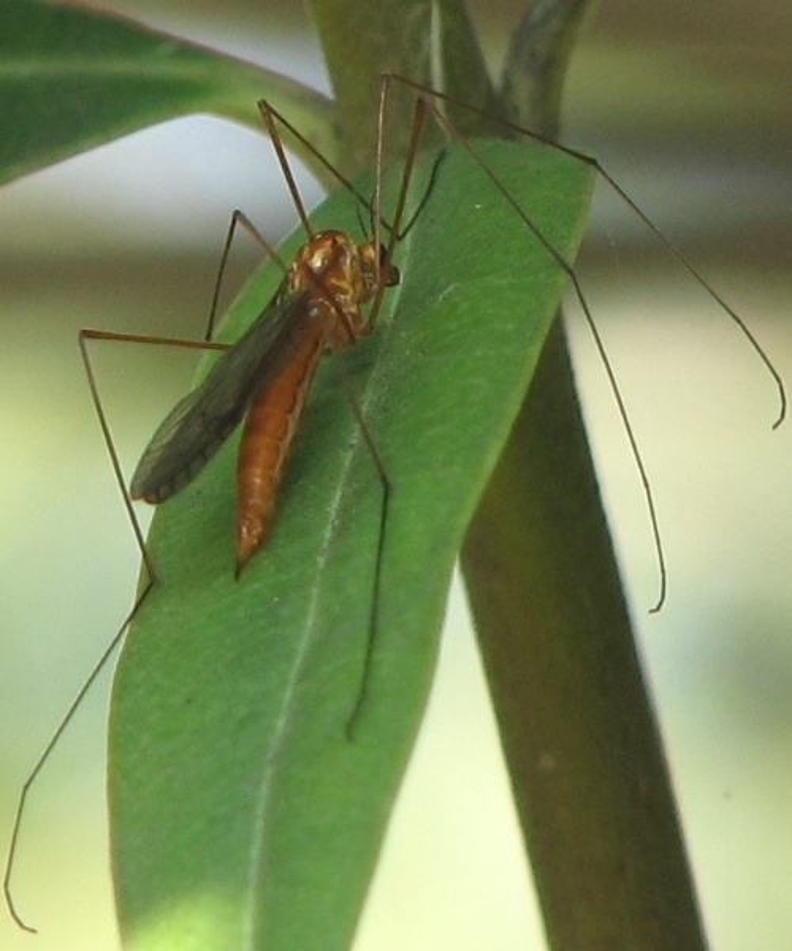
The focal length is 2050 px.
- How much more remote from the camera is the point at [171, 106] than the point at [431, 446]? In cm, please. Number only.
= 2.0
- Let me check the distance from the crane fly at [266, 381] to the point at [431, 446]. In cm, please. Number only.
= 2.1
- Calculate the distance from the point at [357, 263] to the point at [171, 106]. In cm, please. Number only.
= 1.3
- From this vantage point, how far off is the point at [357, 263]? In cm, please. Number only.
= 10.6
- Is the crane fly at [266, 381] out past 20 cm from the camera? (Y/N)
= N
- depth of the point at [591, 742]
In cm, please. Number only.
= 9.0
